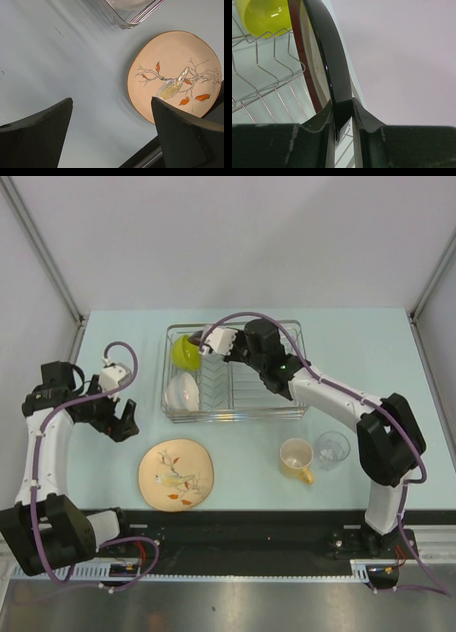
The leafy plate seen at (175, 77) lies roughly 20.6 cm from the fingertips.
